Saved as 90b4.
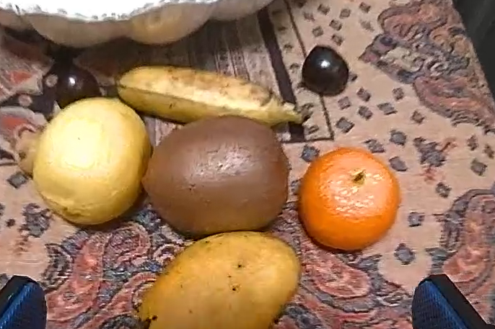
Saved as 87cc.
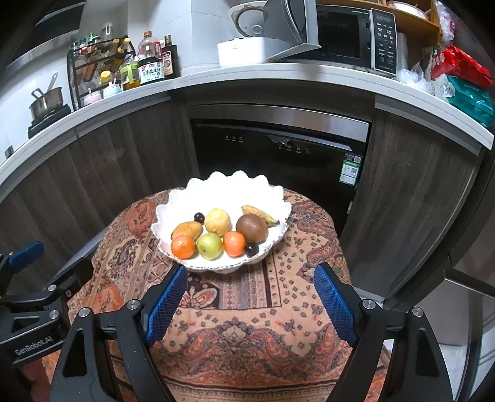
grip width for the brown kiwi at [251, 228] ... 6.6 cm
